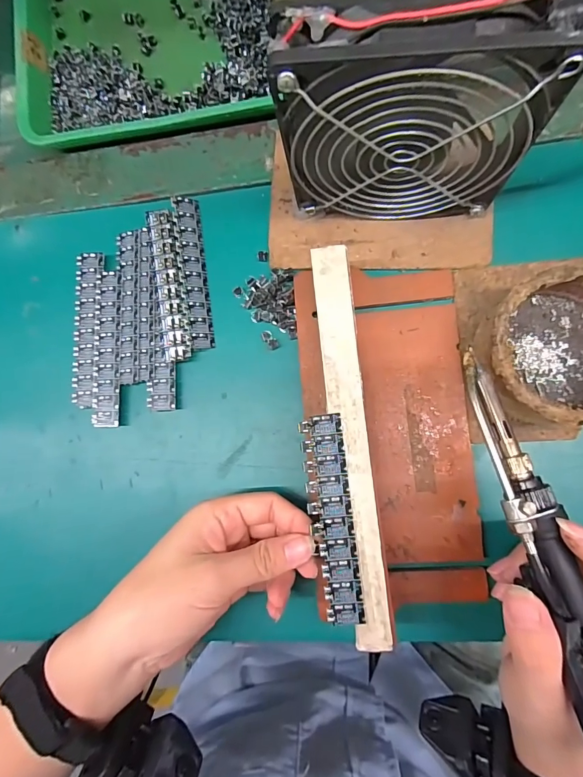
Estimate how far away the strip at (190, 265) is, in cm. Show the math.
Edge pixels: (183, 198), (205, 349)
Physical size ≈ 10.7 cm
Size in pixels = √((205 - 183)² + (349 - 198)²) = 153 px
Focal length ≈ 400 px
Depth = focal length × physical size / size in pixels = 400 × 10.7 / 153 = 28.0 cm
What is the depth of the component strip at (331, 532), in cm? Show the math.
Edge pixels: (317, 415), (344, 624)
Physical size ≈ 11.3 cm
Size in pixels = √((344 - 317)² + (624 - 415)²) = 211 px
Depth = focal length × physical size / size in pixels = 400 × 11.3 / 211 = 21.4 cm
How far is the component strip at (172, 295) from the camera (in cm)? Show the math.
Edge pixels: (160, 211), (180, 361)
Physical size ≈ 10.5 cm
Size in pixels = √((180 - 160)² + (361 - 211)²) = 151 px
Depth = focal length × physical size / size in pixels = 400 × 10.5 / 151 = 27.8 cm
